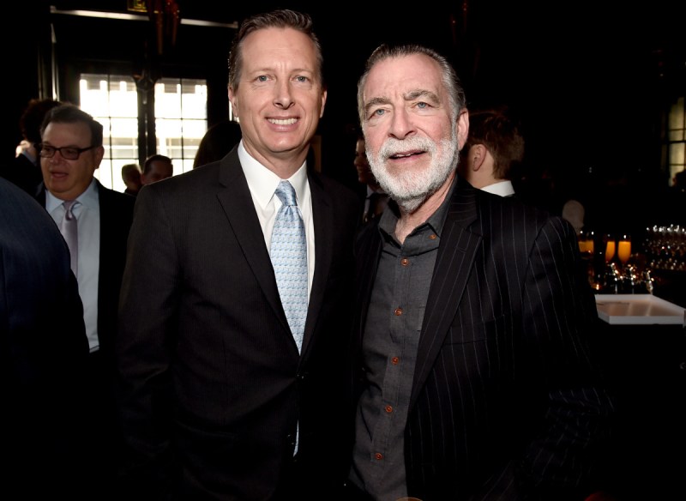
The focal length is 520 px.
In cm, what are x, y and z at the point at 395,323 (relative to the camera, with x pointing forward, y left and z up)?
(149, -15, -21)

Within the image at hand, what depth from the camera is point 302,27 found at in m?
1.66

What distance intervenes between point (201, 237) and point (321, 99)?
66cm

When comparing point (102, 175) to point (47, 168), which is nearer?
point (47, 168)

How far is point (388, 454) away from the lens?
145cm

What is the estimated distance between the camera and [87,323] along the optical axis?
2.45 meters

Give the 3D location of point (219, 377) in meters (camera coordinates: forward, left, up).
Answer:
(1.44, 0.34, -0.35)

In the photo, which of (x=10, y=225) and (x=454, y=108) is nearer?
(x=10, y=225)

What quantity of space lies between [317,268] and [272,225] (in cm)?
19

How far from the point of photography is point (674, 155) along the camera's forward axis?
1027 cm

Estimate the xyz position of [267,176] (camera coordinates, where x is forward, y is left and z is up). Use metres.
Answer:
(1.61, 0.23, 0.23)

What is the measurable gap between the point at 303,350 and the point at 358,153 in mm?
3167

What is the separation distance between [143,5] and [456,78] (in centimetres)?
706

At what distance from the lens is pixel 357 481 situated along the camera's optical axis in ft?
5.03

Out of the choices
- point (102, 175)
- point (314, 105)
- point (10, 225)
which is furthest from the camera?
point (102, 175)

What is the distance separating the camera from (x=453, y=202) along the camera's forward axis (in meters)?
1.56

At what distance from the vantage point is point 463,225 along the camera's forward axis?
1494mm

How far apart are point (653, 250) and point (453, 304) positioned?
12.8 ft

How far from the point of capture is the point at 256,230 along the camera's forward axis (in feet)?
4.87

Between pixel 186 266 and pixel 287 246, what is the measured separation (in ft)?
0.97

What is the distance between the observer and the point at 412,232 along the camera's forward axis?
1.55 metres

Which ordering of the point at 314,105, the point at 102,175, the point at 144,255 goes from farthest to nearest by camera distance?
the point at 102,175, the point at 314,105, the point at 144,255

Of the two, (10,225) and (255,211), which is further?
(255,211)
